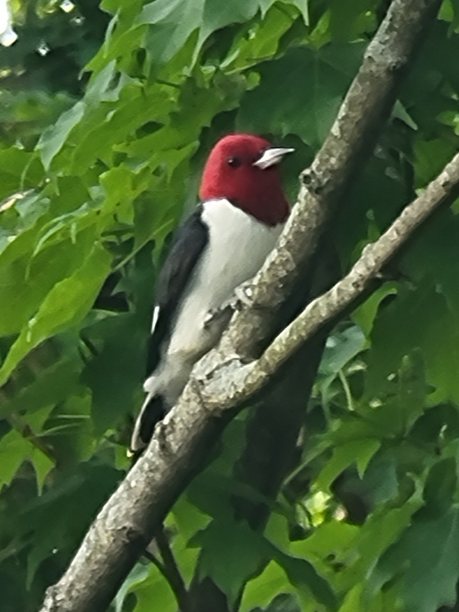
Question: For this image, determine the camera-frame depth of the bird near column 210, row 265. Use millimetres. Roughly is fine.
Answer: Close to 895 mm.

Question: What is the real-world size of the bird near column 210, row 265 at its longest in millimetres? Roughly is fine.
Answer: It comes to about 200 mm.

